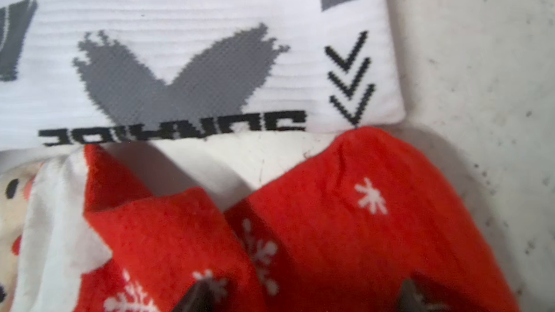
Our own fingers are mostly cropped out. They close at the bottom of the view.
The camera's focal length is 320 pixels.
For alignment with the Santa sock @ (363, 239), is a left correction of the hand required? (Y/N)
N

